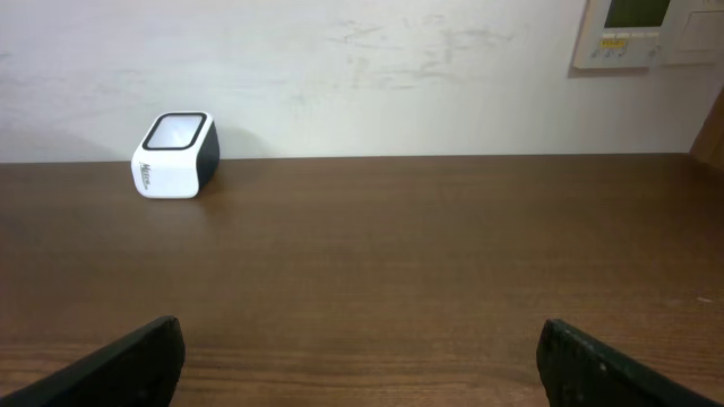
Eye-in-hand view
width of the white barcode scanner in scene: 11.3 centimetres
